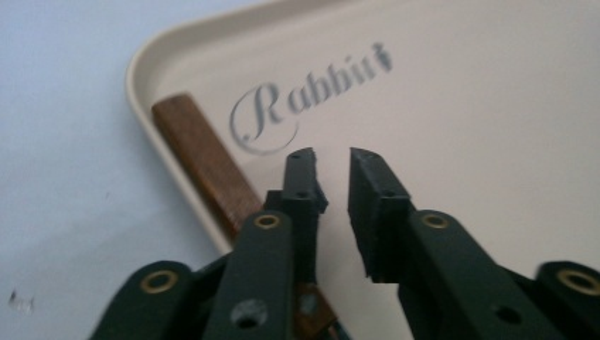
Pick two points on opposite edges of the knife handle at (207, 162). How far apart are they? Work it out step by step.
Real span ≈ 1.5 cm
Edges: (188, 175), (226, 151)
Apparent span = √((226 - 188)² + (175 - 151)²) = 45 px
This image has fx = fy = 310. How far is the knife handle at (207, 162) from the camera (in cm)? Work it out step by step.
Distance from the camera = focal length · real span / apparent span = 310 · 1.5 / 45 = 10.3 cm
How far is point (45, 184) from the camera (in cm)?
10.5
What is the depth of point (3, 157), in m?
0.106
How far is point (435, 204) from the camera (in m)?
0.133
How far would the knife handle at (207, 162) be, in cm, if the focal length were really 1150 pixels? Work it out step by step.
Distance from the camera = focal length · real span / apparent span = 1150 · 1.5 / 45 = 38.3 cm
